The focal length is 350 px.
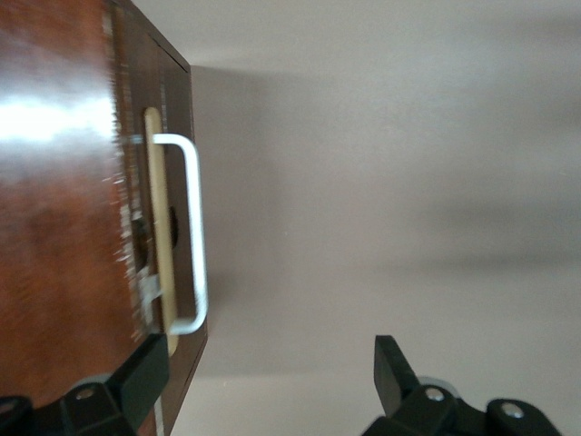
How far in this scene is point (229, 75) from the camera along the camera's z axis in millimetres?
423

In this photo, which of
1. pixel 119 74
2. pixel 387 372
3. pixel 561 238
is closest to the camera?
pixel 387 372

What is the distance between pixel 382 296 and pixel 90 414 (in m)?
0.419

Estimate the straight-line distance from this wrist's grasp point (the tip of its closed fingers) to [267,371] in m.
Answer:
0.351

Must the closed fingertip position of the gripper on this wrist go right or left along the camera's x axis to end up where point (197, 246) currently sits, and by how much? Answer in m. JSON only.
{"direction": "left", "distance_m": 0.068}

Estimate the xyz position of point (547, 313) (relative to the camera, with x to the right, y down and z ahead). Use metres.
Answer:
(0.354, 0.128, 0.485)

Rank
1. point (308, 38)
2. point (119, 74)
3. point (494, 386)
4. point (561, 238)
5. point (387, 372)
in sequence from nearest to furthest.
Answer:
point (387, 372)
point (119, 74)
point (308, 38)
point (561, 238)
point (494, 386)

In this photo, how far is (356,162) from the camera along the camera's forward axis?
0.444 m

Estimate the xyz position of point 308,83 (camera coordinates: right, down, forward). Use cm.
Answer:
(1.8, -16.9, 42.8)

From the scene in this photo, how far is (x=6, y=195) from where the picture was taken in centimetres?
22.6

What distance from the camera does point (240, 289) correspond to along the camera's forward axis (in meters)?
0.464

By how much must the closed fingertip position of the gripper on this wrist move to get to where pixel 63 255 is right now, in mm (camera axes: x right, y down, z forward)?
(-144, -40, 70)

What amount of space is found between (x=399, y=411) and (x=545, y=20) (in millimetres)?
523

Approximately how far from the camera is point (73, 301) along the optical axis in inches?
9.42

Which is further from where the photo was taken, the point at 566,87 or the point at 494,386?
the point at 494,386

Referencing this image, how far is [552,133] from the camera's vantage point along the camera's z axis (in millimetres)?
447

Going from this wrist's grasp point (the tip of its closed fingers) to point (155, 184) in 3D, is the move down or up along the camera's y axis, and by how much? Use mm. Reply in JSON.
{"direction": "up", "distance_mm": 90}

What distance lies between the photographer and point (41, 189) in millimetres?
226

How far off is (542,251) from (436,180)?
0.180 metres

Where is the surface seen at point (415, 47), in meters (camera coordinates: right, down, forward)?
(0.149, -0.212, 0.425)

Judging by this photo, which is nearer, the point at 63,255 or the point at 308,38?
the point at 63,255

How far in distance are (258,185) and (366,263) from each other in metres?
0.174

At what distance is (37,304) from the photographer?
0.239 metres

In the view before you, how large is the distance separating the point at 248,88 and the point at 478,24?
291 millimetres

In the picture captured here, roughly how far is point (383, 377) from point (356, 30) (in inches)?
16.11

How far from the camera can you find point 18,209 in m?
0.227

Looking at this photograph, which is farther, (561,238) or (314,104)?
(561,238)
